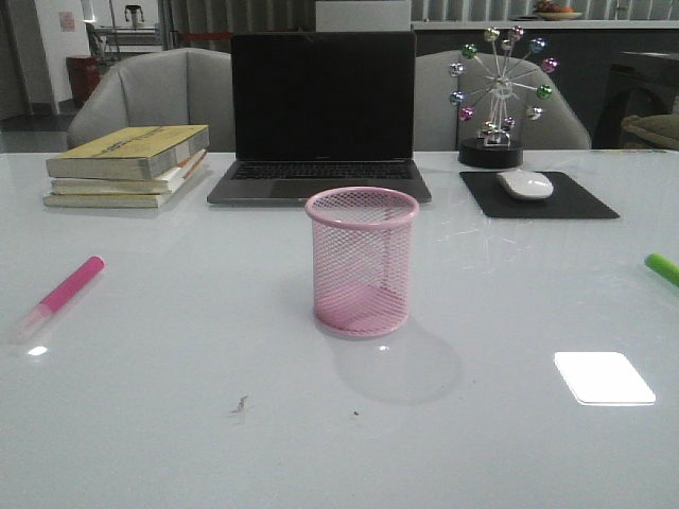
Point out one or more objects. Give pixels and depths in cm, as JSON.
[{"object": "pink highlighter pen", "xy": [93, 266], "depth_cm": 50.5}, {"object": "dark grey laptop", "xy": [313, 113], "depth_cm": 87.3}, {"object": "middle cream book", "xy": [169, 180], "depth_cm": 70.4}, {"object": "white computer mouse", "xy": [526, 185], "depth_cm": 69.4}, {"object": "olive cushion seat", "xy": [666, 125], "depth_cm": 155.0}, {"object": "ferris wheel desk toy", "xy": [493, 147], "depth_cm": 85.7}]
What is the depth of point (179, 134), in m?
0.790
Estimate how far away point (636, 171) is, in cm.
82.9
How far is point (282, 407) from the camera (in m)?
0.343
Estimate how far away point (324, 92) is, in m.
0.864
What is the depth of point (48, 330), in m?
0.425
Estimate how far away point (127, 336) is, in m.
0.418
